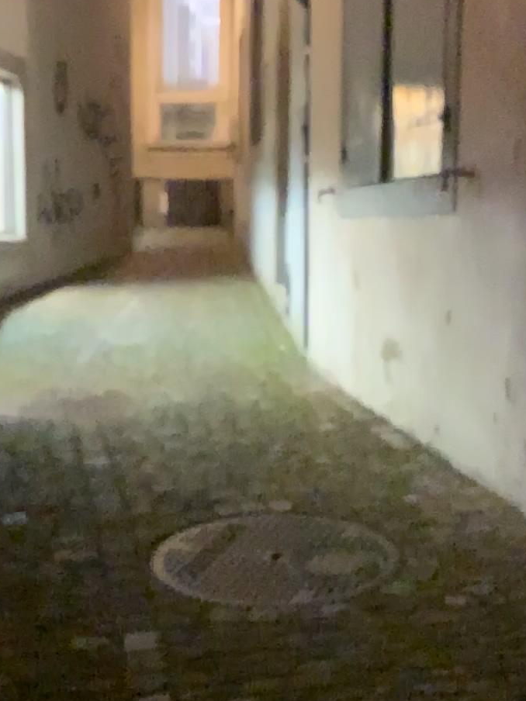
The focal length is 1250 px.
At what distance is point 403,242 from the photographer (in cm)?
492

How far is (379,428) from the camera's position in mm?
4925

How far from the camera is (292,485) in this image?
13.8 ft

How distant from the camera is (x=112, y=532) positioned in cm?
376

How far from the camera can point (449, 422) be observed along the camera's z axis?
175 inches

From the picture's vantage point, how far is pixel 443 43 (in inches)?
176

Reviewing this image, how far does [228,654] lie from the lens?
2.93 metres

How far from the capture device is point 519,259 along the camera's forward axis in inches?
150
